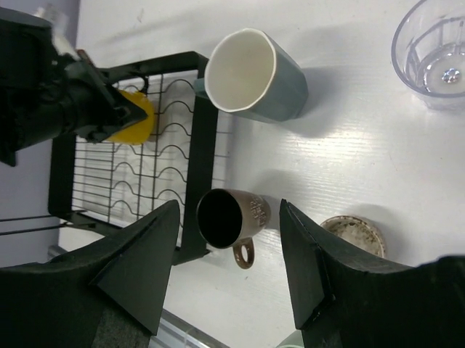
If you convert top-origin pixel y to y-up coordinates using y' = height - y, which has the smaller y', the beige-brown cup or the grey mug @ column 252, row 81?
the beige-brown cup
Rotate this image 180 degrees: would the grey mug then appear higher than the beige-brown cup?
no
